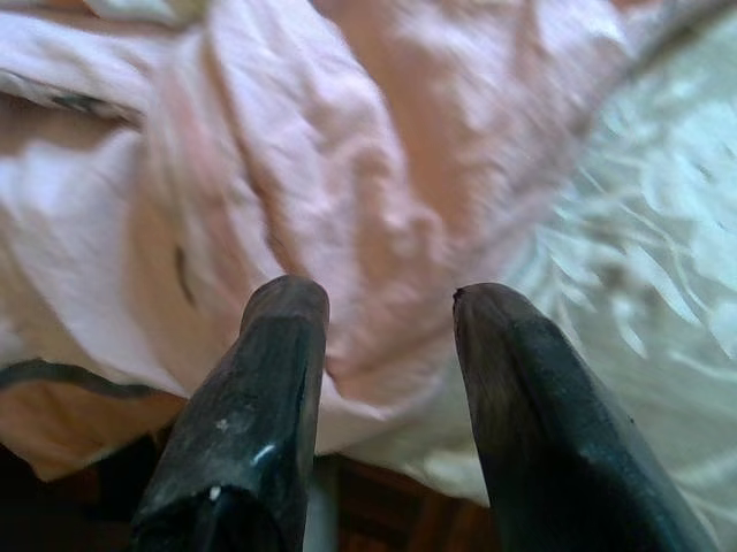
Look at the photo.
the surface at (258, 248) range from camera: 183 mm
depth to the surface at (188, 108): 173 mm
the surface at (39, 183) camera range: 200 mm
the surface at (347, 247) depth: 188 mm
camera depth of the surface at (302, 261): 189 mm
the surface at (217, 71) distance to camera: 174 mm
the surface at (530, 152) camera depth: 183 mm
